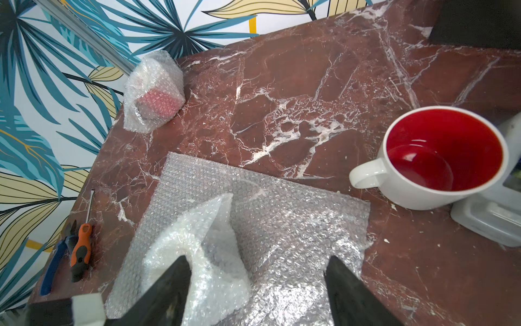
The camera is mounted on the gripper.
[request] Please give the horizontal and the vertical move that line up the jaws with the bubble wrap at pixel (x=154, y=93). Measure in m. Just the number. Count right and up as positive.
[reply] [-0.229, 0.031]
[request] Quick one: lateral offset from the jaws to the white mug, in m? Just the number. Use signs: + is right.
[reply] 0.228
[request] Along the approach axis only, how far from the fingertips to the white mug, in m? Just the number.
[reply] 0.141
